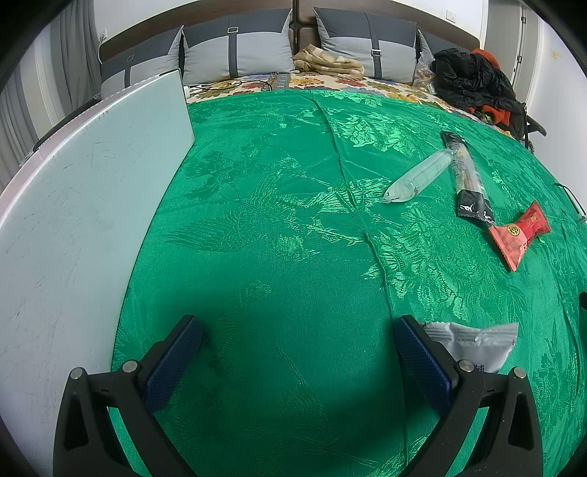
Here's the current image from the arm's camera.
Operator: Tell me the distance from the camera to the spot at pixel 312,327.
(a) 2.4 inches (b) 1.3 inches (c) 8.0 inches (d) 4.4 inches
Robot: d
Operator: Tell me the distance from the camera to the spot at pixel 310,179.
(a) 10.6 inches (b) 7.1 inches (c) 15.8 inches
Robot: b
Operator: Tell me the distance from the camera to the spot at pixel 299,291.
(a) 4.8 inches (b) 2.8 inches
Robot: a
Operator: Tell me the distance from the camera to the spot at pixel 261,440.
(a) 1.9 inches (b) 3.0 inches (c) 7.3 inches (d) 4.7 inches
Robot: b
